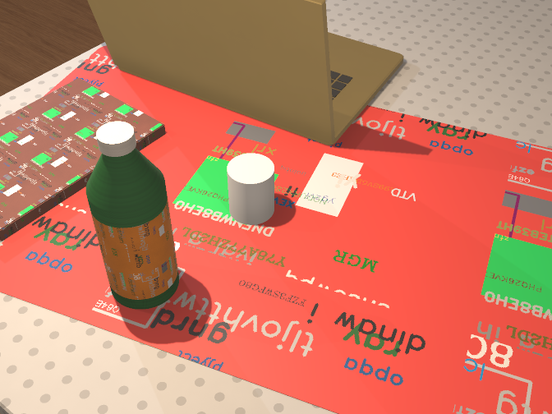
is the book at (32,157) nearer to camera compared to the bottle at (132,220)
no
I want the depth gap: how far behind the spot at (328,366) is the cylinder at (250,188) (centimeters)? Leave out the unit.
9.1
Order the spot at (278,159) and the spot at (393,44) by distance to the camera: which is closest?
spot at (278,159)
